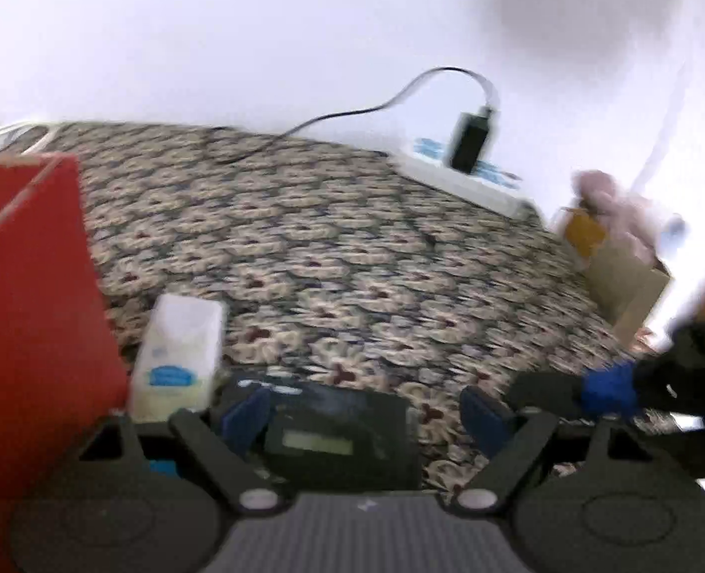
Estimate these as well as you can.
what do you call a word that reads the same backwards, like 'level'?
It's called a palindrome.
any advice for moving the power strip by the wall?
Unplug the black adapter first and don't drag it by the cord.
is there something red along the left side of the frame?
Yes, a big red object fills part of the left edge.
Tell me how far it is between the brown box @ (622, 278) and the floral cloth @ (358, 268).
Somewhere around 0.31 m.
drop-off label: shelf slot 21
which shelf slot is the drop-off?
The drop-off is shelf slot 21.
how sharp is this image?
It's fairly soft and blurry, with little fine detail visible.
